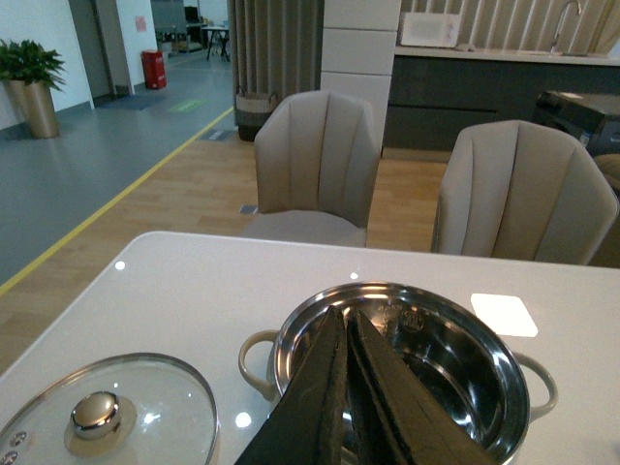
Straight-line distance, pixel <569, 143> to pixel <127, 267> (cm)?

It comes to 120.8 centimeters.

how far away is pixel <444, 197> from the camera in this shot
(in cm)

Depth: 109.3 centimeters.

How far into the scene is pixel <330, 433>, counting from the camera (cm)?

The depth is 6.1 centimeters.

Distance of pixel <569, 143> from the lens (cm)?

Estimated at 110.8 centimeters.

Depth to pixel <158, 305>, please. (in cm)

Depth: 65.3 centimeters.

Report the depth value at pixel <127, 267>. (in cm)

Approximately 74.4 centimeters.

In three-dimensional space, how far apart are pixel <123, 321> and pixel <330, 433> (cm)?

It's about 64.0 centimeters.

Would you say pixel <123, 321> lies more than 110 centimeters from where the camera is? Write 1 for yes and 0 for no.

0

